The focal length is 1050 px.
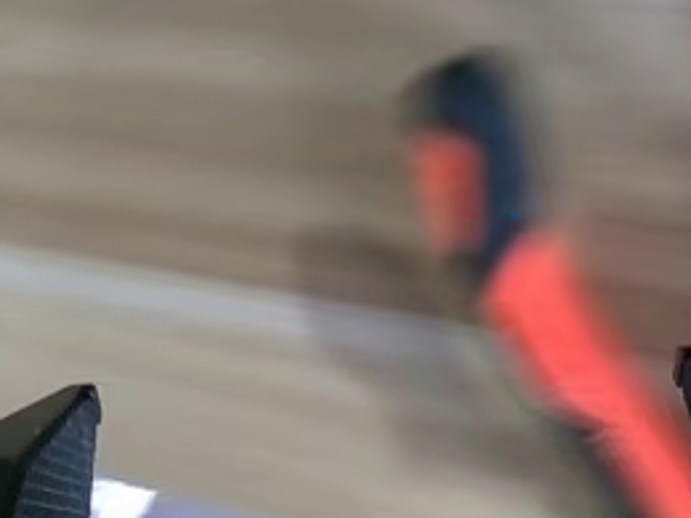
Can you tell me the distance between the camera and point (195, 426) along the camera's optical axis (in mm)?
232

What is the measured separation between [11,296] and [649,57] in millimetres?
145

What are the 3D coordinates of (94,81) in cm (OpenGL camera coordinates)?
(-4.9, 3.4, -20.6)

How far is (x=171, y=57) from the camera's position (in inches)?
7.79

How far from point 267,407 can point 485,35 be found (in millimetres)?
93

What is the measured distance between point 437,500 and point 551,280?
5.8cm

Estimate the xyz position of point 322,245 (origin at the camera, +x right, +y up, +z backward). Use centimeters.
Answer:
(-0.4, 0.2, -20.2)

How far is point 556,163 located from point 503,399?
0.160ft

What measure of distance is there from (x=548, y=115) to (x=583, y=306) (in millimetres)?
35

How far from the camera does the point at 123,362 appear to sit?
9.08 inches

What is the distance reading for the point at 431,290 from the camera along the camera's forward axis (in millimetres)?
198

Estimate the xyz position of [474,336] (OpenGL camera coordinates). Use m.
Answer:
(0.024, -0.015, -0.198)

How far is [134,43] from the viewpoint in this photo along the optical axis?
20.0 centimetres

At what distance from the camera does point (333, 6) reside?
18.3 cm

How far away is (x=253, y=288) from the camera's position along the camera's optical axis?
0.695 ft

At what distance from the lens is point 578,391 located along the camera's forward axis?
7.48 inches

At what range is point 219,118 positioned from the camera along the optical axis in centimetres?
19.9
